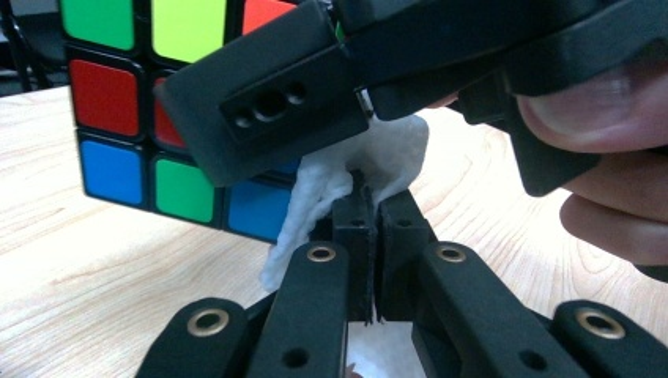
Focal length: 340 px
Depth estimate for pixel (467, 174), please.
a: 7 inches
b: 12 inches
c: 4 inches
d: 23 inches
b
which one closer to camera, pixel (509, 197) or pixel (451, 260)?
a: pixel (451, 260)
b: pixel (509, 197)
a
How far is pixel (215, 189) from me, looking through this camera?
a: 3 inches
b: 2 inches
a
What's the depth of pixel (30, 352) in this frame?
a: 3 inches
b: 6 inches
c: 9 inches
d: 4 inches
b
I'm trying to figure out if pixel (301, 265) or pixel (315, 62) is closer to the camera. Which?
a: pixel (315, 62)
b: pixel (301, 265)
a
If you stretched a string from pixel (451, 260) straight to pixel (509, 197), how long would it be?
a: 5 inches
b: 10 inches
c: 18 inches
b
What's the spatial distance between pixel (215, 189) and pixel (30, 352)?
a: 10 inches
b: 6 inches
b
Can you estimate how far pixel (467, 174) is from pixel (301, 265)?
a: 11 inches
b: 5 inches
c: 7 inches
a
